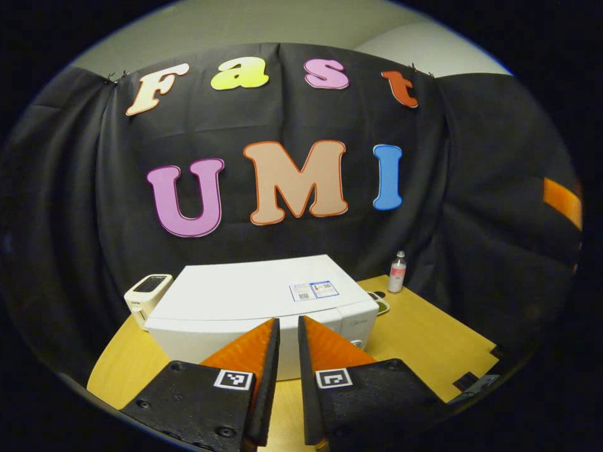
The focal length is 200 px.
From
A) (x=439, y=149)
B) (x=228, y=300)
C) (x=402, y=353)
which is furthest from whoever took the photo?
(x=439, y=149)

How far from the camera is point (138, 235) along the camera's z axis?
21.92 inches

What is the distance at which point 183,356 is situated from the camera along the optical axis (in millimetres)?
232

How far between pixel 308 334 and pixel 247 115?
72.1 centimetres

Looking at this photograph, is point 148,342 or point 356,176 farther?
point 356,176

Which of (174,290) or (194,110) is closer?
(174,290)

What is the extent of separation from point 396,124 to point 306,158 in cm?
44.6

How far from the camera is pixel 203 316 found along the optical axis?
0.870ft

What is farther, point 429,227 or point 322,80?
point 429,227

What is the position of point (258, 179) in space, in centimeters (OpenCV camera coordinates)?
(-13.4, -16.7, 61.1)

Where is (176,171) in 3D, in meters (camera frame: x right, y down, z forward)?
(-0.416, -0.214, 0.557)

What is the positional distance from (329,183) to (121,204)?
0.769 metres

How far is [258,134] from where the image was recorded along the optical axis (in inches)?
23.56

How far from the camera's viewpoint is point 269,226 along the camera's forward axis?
65.3 centimetres

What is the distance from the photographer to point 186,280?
38.3 cm

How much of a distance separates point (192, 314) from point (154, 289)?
0.323 m

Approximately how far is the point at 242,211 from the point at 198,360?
1.651 feet

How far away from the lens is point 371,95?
633mm

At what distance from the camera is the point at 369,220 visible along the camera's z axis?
726 mm

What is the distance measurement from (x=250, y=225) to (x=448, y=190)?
0.886 meters

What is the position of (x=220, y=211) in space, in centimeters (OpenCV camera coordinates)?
(-26.3, -5.3, 61.3)

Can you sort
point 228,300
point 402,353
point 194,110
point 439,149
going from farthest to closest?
point 439,149
point 194,110
point 402,353
point 228,300

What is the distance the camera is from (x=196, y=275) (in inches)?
16.27
